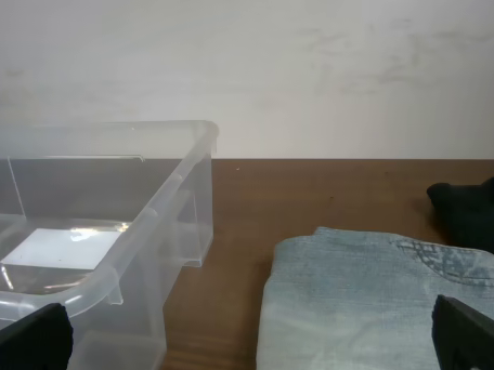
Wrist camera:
Q1. Are my fingertips within 35 cm of the grey jeans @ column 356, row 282?
A1. Yes.

